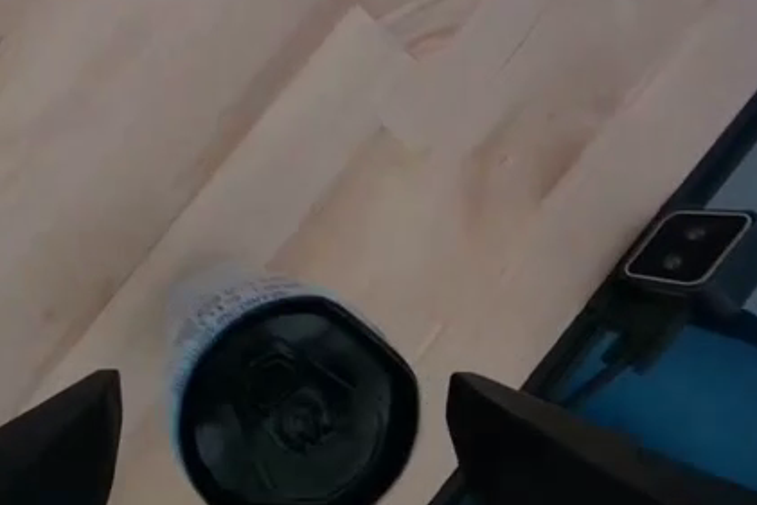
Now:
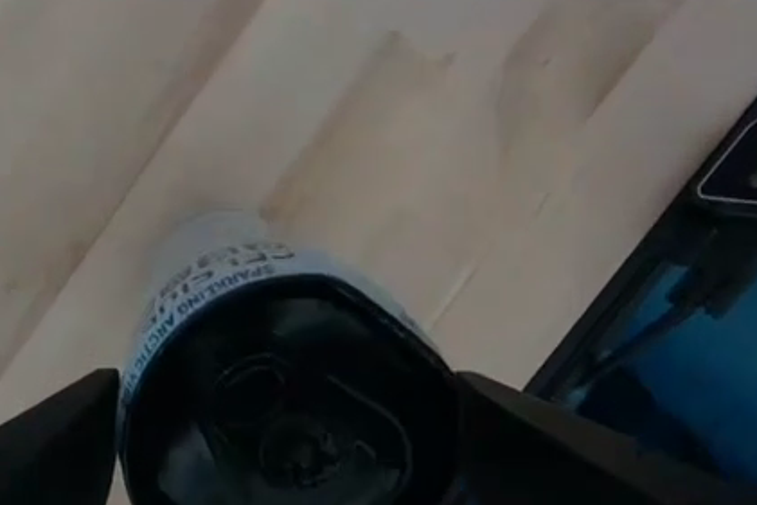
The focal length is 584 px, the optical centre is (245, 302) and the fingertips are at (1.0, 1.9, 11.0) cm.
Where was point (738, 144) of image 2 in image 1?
[656, 234]
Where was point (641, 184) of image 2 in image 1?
[579, 263]
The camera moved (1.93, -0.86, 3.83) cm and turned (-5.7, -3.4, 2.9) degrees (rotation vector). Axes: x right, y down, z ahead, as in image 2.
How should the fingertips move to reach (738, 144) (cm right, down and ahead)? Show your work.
Match in image 1: (656, 234)
Lens distortion: small
Without the rotation = (656, 234) rotated by (5.7, 3.4, -2.9) degrees = (713, 147)
Shift in x = 713 − 738 = -25 px
Pixels from centre = 713 − 245 = 468 px
Depth = (focal length × move right − pixels from centre × move ahead) / shift = (584 × 1.93 − 468 × 3.83) / (-25) = (1127.12 − 1792.44) / (-25) = -665.32 / (-25) = 26.6 cm
Right of the camera ≈ 22.8 cm
Down from the camera ≈ -7.3 cm
From the fingertips = (right, down, depth) − fingertips = (22.8, -7.3, 26.6) − (1.0, 1.9, 11.0) = (21.8, -9.2, 15.6) cm
Would the fingertips close on that exact spot? no
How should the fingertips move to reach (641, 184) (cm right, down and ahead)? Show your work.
Match in image 1: (579, 263)
Lens distortion: small
Without the rotation = (579, 263) rotated by (5.7, 3.4, -2.9) degrees = (628, 183)
Shift in x = 628 − 641 = -13 px
Pixels from centre = 628 − 245 = 383 px
Depth = (focal length × move right − pixels from centre × move ahead) / shift = (584 × 1.93 − 383 × 3.83) / (-13) = (1127.12 − 1466.89) / (-13) = -339.77 / (-13) = 26.1 cm
Right of the camera ≈ 17.9 cm
Down from the camera ≈ -5.4 cm
From the fingertips = (right, down, depth) − fingertips = (17.9, -5.4, 26.1) − (1.0, 1.9, 11.0) = (16.9, -7.3, 15.1) cm
Would the fingertips close on that exact spot? no
